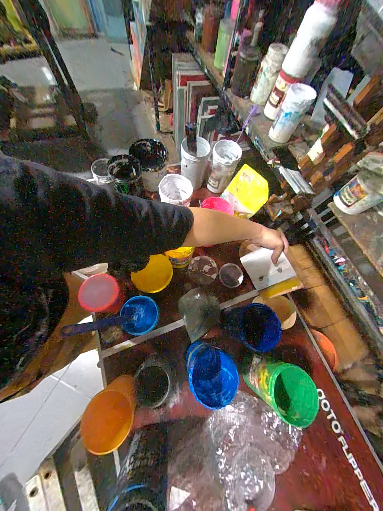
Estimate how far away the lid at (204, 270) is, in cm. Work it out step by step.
Opposite edges: (187, 270), (218, 270)
Actual size ≈ 10.1 cm
Apparent size = 218 - 187 = 31 px
Focal length ≈ 160 px
Depth = focal length · actual size / apparent size = 160 · 10.1 / 31 = 52.1 cm
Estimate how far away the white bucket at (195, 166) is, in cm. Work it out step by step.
Opposite edges: (197, 136), (197, 189)
Actual size ≈ 19.4 cm
Apparent size = 189 - 136 = 53 px
Depth = focal length · actual size / apparent size = 160 · 19.4 / 53 = 58.6 cm
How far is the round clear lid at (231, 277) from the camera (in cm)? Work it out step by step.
Opposite edges: (231, 263), (231, 288)
Actual size ≈ 8.6 cm
Apparent size = 288 - 263 = 25 px
Depth = focal length · actual size / apparent size = 160 · 8.6 / 25 = 55.0 cm
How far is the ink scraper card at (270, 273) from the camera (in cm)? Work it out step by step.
Opposite edges: (259, 247), (285, 294)
Actual size ≈ 13.5 cm
Apparent size = √((285 - 259)² + (294 - 247)²) = 54 px
Depth = focal length · actual size / apparent size = 160 · 13.5 / 54 = 40.0 cm
